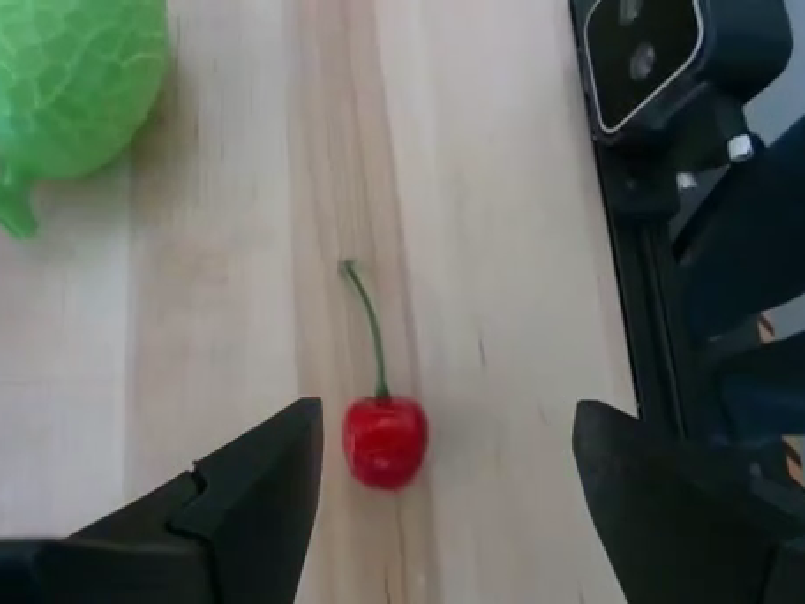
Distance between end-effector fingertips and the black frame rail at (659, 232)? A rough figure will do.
108 millimeters
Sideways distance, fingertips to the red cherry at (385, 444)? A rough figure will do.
13 millimeters left
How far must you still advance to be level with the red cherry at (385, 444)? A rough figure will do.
26 millimeters
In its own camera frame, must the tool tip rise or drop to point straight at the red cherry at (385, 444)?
down
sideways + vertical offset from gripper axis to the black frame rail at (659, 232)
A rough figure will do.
70 millimeters right; 22 millimeters up
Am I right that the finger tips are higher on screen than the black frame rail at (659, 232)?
no
